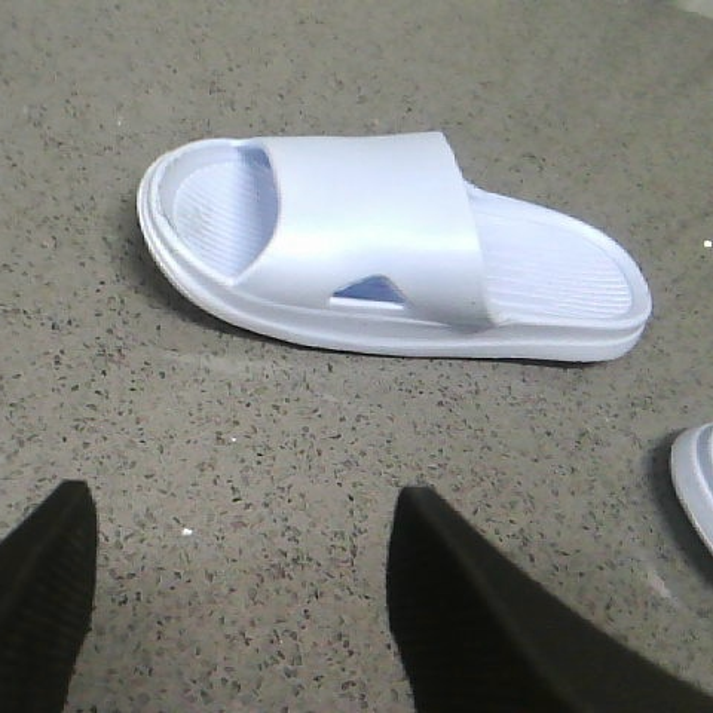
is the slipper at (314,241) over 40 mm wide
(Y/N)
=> Y
